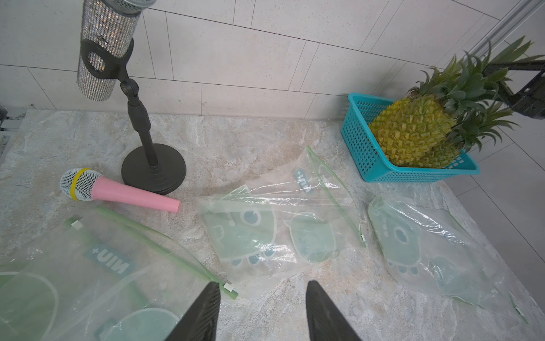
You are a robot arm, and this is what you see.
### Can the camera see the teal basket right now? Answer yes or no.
Yes

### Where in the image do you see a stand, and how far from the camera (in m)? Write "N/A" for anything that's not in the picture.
(153, 171), 0.360 metres

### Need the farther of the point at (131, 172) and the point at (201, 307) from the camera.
Looks like the point at (131, 172).

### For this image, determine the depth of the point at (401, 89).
The depth is 0.625 metres.

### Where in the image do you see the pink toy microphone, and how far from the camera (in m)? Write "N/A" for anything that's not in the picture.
(123, 195), 0.312 metres

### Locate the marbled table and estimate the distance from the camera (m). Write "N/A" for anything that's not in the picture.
(265, 133), 0.512 metres

